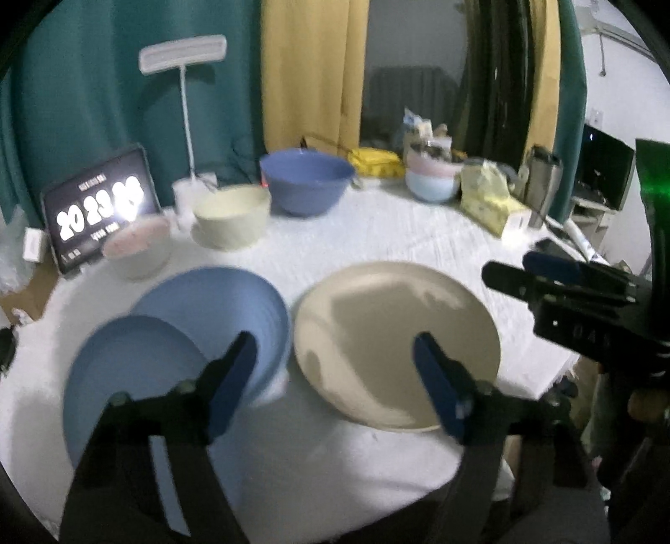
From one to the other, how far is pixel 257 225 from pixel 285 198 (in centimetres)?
7.5

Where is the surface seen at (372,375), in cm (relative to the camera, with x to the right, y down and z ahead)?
(3.4, 9.3, 21.0)

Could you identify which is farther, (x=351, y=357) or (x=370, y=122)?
(x=370, y=122)

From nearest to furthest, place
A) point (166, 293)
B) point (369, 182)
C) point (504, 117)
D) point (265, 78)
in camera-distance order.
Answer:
1. point (166, 293)
2. point (265, 78)
3. point (369, 182)
4. point (504, 117)

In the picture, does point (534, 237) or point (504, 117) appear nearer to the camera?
point (534, 237)

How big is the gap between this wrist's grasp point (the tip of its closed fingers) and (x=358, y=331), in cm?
12.5

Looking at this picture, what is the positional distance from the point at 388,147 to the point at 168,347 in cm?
98.3

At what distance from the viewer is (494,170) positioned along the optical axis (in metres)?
0.402

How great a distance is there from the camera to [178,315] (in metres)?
0.250

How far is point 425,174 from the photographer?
0.437 metres

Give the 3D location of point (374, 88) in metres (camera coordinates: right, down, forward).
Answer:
(0.145, -0.638, 0.733)

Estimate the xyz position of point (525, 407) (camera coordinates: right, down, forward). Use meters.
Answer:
(0.061, 0.044, 0.055)

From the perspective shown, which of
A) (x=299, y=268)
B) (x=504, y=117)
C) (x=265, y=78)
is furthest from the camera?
(x=504, y=117)

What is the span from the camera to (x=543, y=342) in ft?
0.719

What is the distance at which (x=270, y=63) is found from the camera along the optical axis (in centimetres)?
36.2

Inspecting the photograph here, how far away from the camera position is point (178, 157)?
0.410 metres

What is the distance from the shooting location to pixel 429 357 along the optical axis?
0.093 m

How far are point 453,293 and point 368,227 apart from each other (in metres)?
0.193

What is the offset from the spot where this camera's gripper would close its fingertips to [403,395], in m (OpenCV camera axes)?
(0.059, 0.071, 0.060)

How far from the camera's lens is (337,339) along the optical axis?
24.4 cm

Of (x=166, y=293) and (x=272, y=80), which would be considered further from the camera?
(x=272, y=80)

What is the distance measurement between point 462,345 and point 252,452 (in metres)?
0.216

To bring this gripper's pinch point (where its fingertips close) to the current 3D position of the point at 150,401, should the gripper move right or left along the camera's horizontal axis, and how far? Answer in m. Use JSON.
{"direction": "left", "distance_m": 0.060}

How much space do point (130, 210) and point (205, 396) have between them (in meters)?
0.468

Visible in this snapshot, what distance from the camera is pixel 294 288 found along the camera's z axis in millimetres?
302

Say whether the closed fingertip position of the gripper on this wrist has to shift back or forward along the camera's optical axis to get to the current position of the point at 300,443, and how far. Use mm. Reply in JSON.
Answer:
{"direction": "forward", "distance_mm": 31}

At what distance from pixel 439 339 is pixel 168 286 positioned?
1.017 ft
